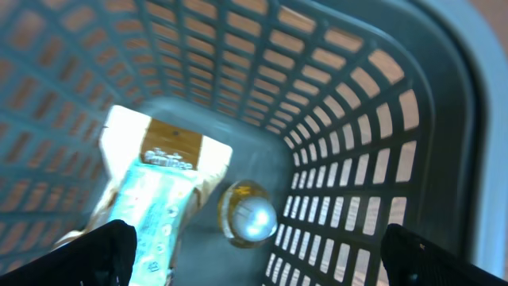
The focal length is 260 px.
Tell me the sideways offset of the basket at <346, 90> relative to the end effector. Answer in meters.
Maybe 0.073 m to the right.

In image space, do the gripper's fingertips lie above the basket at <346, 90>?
No.

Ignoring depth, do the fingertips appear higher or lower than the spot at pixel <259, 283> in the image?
In the image, the fingertips appear higher than the spot at pixel <259, 283>.

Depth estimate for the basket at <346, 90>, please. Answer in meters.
Its depth is about 0.203 m.

